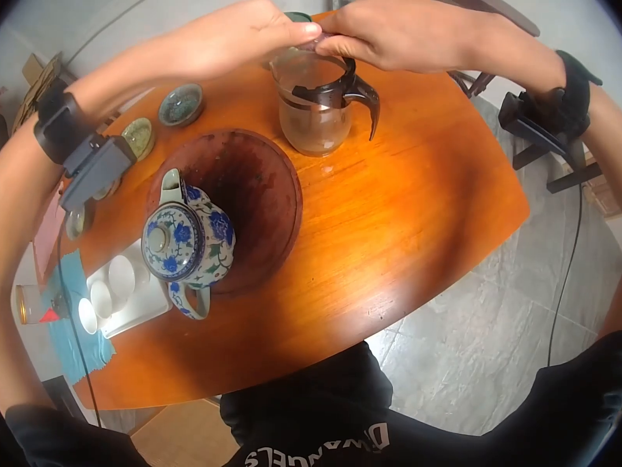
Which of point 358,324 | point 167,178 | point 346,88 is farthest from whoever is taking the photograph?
point 358,324

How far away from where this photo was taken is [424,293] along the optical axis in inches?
11.91

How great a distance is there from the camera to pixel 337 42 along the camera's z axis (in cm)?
14.0

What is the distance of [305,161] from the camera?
0.330 m

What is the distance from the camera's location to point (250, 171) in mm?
319

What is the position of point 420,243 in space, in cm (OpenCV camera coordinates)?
(15.3, 1.5, 31.1)

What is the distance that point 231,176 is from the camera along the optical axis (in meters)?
0.320

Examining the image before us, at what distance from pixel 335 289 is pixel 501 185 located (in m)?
0.336

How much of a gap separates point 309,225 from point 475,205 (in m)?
0.265

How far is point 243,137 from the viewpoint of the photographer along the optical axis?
320 mm

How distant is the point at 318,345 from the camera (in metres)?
0.300

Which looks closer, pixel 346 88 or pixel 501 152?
pixel 346 88

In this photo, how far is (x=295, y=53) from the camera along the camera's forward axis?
0.705 ft

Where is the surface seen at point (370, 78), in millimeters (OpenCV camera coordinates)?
(108, -274, 351)

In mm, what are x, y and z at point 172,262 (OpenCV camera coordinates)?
(-137, 30, 208)

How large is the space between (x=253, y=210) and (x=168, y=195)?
0.388 ft

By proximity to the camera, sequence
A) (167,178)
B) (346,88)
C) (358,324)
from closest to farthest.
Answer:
(346,88) < (167,178) < (358,324)

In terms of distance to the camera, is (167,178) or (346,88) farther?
(167,178)

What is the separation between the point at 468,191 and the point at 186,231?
0.389m

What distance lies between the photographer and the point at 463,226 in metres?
0.310

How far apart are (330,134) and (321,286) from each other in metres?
0.196

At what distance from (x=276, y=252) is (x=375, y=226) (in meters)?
0.136
